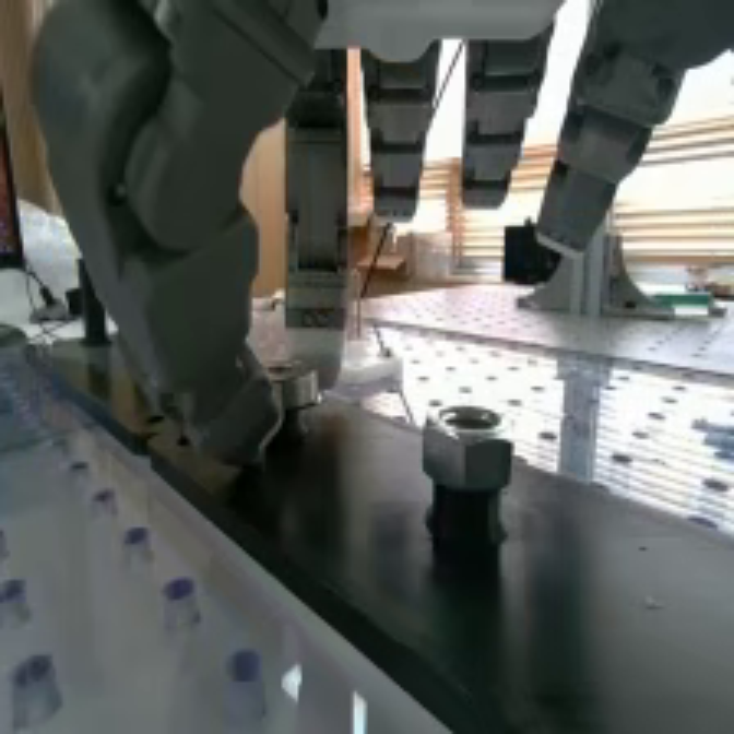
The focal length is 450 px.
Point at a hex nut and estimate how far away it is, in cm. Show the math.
Location: (463, 447)
Edge pixels: (424, 448), (512, 448)
Size in the image = 512 - 424 = 88 px
Actual size ≈ 1.8 cm
Depth = focal length × actual size / size in the image = 450 × 1.8 / 88 = 9.2 cm
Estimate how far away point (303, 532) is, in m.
0.10
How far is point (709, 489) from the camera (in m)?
0.13
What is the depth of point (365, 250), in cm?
333.8
